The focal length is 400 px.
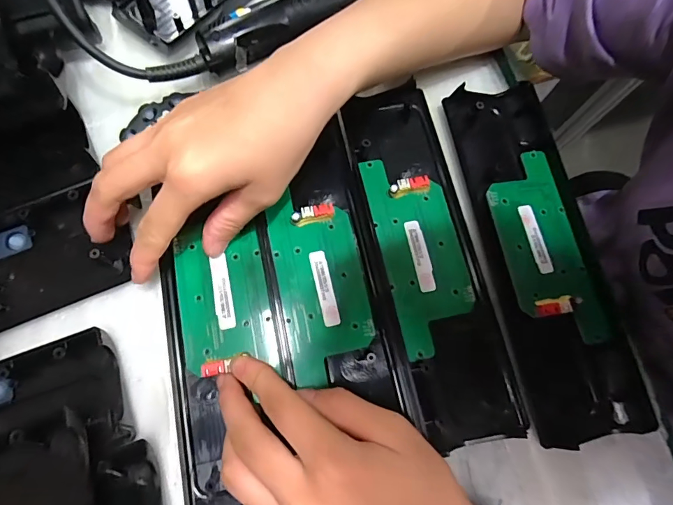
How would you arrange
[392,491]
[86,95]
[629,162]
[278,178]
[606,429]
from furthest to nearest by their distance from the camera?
[629,162] > [86,95] > [606,429] > [278,178] > [392,491]

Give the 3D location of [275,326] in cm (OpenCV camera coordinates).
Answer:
(-3.8, 4.6, 25.3)

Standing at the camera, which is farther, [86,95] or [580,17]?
[86,95]

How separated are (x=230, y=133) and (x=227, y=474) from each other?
6.66 inches

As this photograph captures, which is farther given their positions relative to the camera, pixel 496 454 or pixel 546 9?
pixel 546 9

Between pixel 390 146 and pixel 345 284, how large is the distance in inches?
4.45

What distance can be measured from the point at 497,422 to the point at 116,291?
25.2cm

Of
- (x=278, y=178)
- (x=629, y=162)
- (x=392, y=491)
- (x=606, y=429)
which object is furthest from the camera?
(x=629, y=162)

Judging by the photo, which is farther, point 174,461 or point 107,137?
point 107,137

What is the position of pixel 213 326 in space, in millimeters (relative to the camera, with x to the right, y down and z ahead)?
(-76, 45, 249)

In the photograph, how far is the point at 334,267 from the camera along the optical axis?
26.4 cm

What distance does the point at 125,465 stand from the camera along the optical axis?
0.735 feet

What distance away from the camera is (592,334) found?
26.2 cm

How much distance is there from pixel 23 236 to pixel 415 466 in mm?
275

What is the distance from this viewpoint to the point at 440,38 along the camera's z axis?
0.267m

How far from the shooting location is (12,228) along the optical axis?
26.4cm

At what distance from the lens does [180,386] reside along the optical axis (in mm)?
247

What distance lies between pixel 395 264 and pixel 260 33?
0.189 m

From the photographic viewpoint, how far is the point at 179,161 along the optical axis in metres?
0.202

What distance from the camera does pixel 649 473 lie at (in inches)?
9.80

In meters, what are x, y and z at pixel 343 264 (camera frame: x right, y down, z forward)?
(0.004, 0.008, 0.265)

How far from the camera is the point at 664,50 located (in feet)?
0.776

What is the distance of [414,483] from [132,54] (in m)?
0.353
